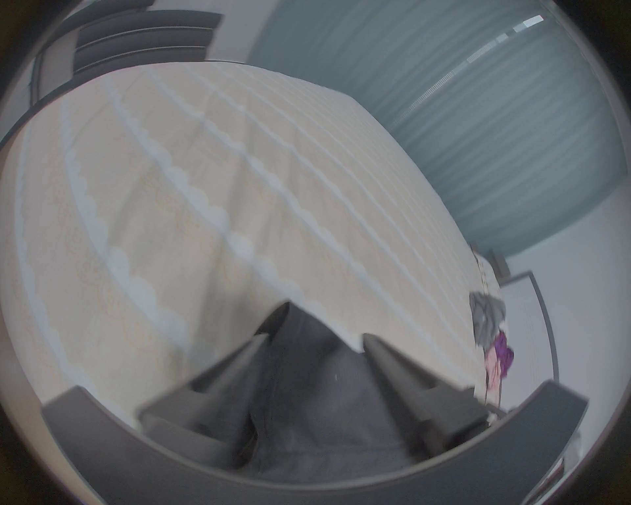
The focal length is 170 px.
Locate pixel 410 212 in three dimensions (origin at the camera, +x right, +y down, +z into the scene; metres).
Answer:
(0.239, -0.100, 0.385)

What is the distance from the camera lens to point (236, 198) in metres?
0.138

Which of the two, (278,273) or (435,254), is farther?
(435,254)

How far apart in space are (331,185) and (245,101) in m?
0.203

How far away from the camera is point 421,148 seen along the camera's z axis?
1.064 metres

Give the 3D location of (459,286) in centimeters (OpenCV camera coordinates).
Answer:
(47.6, 11.2, 44.5)

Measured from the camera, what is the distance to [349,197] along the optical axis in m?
0.241

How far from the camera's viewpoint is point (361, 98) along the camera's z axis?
1015 millimetres

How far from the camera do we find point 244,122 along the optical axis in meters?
0.184

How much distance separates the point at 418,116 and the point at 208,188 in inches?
59.55

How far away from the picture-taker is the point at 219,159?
14.2 centimetres

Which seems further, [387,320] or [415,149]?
[415,149]

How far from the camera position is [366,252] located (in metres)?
0.213

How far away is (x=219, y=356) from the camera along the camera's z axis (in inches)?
3.50

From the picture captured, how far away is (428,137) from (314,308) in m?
1.518

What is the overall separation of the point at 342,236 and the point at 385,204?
0.558 feet

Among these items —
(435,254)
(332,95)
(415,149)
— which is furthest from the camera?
(415,149)

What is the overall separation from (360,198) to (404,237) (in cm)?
12.1

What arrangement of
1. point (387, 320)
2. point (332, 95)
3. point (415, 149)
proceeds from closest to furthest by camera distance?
1. point (387, 320)
2. point (332, 95)
3. point (415, 149)

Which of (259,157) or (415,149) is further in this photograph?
(415,149)

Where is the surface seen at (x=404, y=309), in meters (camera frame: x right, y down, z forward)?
(0.126, 0.080, 0.215)

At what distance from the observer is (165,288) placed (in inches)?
3.36

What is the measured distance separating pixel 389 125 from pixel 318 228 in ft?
4.693
